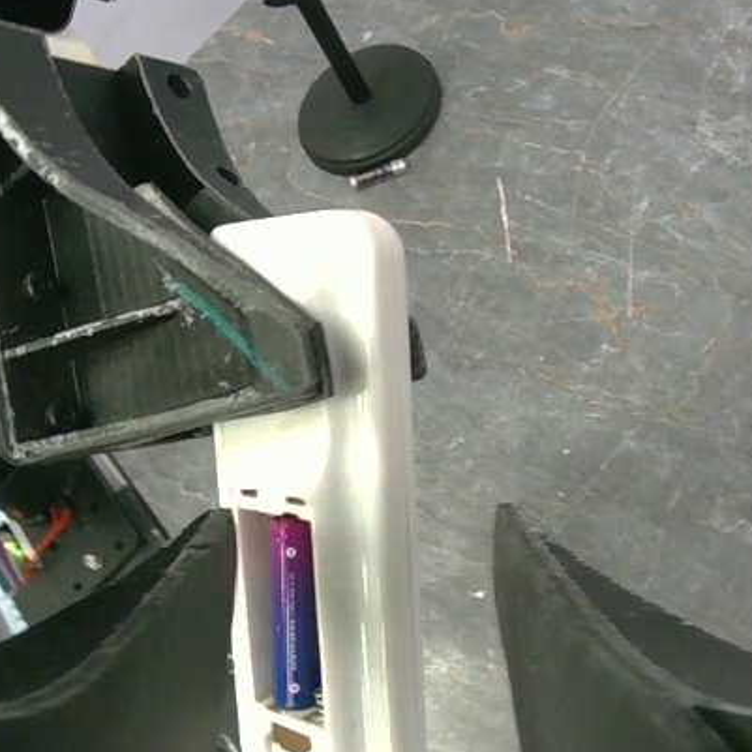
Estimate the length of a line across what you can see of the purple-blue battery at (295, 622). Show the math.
Real size ≈ 4.1 cm
Edges: (292, 518), (298, 709)
Size in the image = √((298 - 292)² + (709 - 518)²) = 191 px
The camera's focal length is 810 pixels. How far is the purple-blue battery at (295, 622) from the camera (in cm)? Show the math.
Depth = focal length · real size / size in the image = 810 · 4.1 / 191 = 17.4 cm
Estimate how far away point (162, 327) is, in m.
0.168
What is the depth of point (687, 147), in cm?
51.7
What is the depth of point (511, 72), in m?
0.593
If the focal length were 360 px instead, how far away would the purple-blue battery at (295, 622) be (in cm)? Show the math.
Depth = focal length · real size / size in the image = 360 · 4.1 / 191 = 7.7 cm
